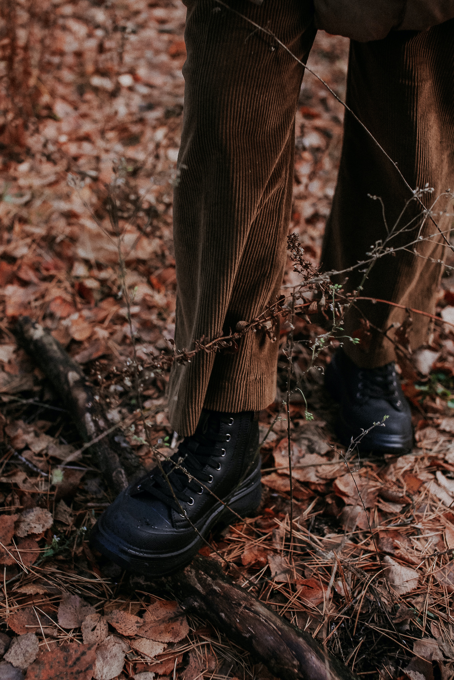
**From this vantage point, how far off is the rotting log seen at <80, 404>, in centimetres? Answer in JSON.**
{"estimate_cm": 104.1}

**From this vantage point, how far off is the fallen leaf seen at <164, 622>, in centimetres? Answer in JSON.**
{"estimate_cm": 81.2}

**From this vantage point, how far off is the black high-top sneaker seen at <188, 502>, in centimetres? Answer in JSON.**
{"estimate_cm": 87.7}

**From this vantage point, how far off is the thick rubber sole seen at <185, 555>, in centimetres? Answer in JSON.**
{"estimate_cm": 85.0}

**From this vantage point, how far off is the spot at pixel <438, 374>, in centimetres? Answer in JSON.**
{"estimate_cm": 125.4}

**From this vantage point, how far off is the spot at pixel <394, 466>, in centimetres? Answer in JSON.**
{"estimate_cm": 105.1}

